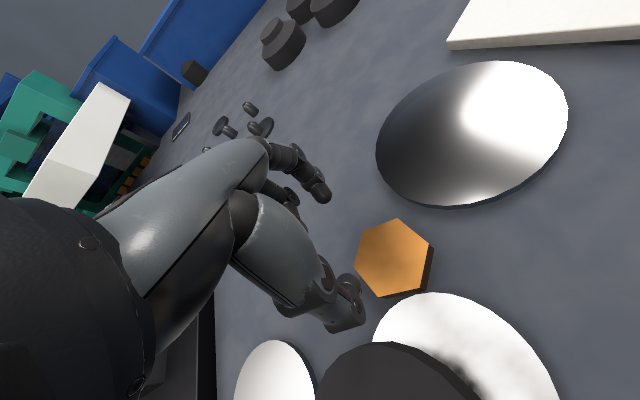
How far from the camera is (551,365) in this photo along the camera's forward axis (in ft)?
0.453

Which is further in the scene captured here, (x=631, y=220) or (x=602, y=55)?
(x=602, y=55)

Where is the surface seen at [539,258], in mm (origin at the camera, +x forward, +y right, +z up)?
(158, 145, -39)

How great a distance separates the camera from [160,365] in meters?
0.313

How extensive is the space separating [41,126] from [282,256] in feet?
3.995

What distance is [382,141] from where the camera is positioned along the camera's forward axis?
0.862ft

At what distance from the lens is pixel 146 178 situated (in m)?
0.857

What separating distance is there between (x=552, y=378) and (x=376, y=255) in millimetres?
122

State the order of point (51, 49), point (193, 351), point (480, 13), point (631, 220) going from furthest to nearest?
1. point (51, 49)
2. point (193, 351)
3. point (480, 13)
4. point (631, 220)

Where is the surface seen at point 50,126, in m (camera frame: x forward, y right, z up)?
(0.841, -0.947, 0.258)

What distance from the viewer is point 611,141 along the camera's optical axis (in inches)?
6.27

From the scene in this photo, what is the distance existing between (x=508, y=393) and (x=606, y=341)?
0.059 metres

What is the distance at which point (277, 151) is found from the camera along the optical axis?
0.473ft

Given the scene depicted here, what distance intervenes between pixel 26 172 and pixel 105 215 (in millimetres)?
1318

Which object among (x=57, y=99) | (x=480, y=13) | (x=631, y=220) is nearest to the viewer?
(x=631, y=220)

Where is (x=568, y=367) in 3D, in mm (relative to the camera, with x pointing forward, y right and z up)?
(134, 139, -94)

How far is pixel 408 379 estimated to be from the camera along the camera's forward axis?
5.88 inches

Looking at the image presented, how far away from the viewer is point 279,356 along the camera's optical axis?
239mm

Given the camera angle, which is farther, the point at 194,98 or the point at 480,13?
the point at 194,98

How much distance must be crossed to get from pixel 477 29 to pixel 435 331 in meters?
0.280

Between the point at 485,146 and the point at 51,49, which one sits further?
the point at 51,49

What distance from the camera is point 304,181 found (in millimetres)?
185

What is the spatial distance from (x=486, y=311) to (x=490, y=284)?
2.0 centimetres
